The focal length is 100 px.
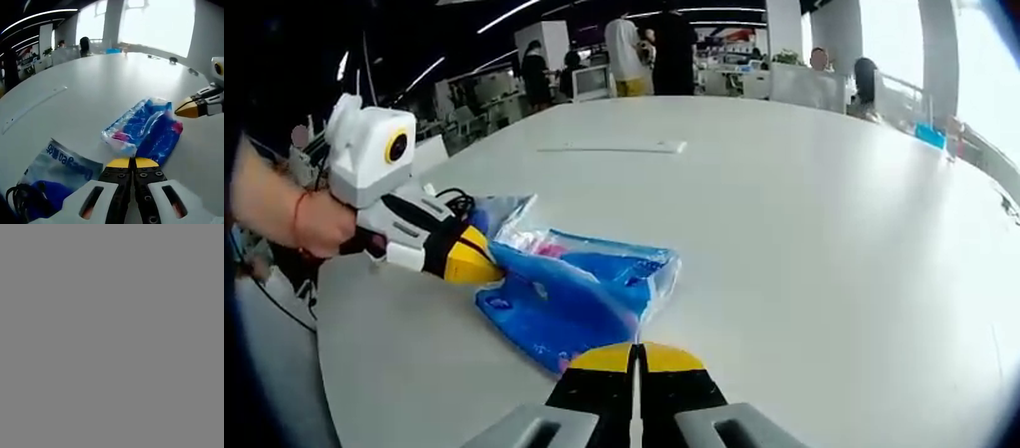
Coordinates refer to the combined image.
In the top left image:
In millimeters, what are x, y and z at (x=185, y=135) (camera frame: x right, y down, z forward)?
(149, 50, 157)

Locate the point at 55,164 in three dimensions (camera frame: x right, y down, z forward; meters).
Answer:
(-0.086, 0.074, 0.113)

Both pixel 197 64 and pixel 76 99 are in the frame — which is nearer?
pixel 76 99

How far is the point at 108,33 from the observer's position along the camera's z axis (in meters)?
2.115

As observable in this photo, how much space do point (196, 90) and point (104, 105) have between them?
45.4 centimetres

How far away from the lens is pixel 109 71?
449mm

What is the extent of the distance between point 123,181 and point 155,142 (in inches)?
3.54

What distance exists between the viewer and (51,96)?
28.0 centimetres

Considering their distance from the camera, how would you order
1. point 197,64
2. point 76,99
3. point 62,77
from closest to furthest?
point 76,99, point 62,77, point 197,64

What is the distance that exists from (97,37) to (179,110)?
3372 millimetres

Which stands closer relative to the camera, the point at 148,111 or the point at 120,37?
the point at 148,111

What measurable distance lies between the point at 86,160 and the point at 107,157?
3.7 centimetres

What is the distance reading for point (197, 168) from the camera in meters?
0.100

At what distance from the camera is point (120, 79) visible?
367mm

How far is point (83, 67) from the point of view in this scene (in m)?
0.543

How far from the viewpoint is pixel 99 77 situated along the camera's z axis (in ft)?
1.256

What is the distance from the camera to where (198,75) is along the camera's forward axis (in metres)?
0.667
